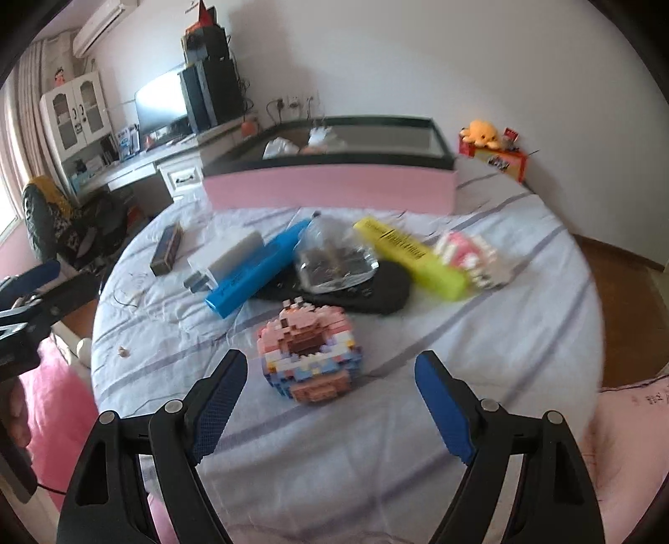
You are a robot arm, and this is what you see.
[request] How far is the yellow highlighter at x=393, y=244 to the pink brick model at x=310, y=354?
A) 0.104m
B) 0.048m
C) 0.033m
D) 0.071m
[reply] A)
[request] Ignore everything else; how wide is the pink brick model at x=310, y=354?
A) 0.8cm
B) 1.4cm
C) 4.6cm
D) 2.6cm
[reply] C)
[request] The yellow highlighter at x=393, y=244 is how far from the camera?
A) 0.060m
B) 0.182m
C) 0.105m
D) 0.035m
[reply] B)
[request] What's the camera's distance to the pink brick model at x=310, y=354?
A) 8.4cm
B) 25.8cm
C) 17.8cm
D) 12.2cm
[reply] D)
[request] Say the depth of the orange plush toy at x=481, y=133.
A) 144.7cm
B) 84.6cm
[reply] B)
